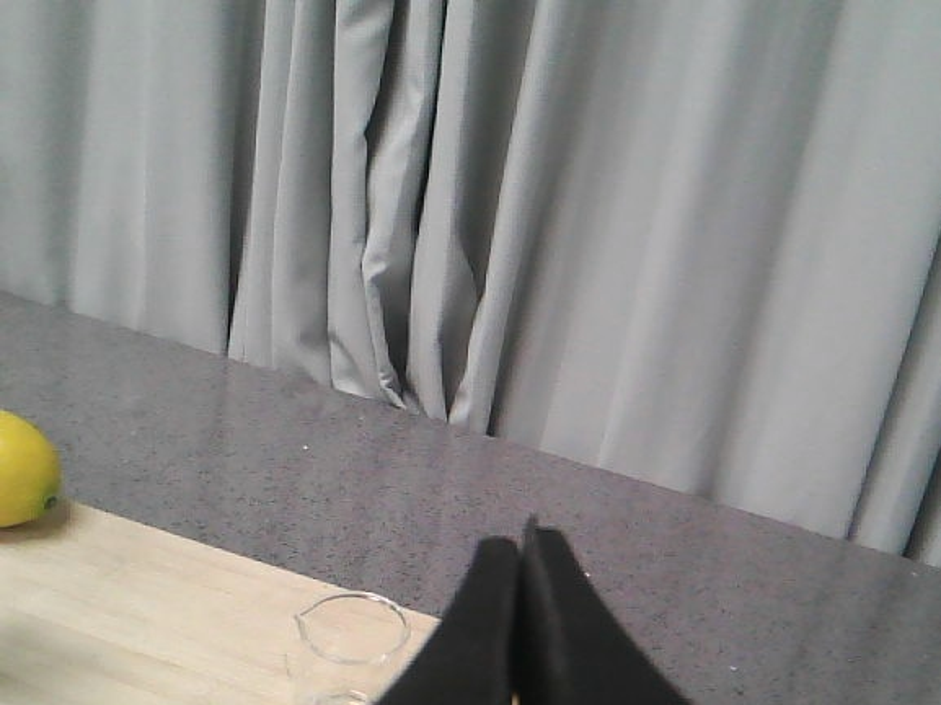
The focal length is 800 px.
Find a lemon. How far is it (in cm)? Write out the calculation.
Position in the image: (30, 469)
Edge pixels: (30, 423), (30, 519)
Apparent span = 519 − 423 = 96 px
True span ≈ 5.6 cm
Depth = focal length × true span ÷ apparent span = 800 × 5.6 ÷ 96 = 46.7 cm
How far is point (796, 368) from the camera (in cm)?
70.8
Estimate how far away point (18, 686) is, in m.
0.363
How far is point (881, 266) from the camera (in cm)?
65.6
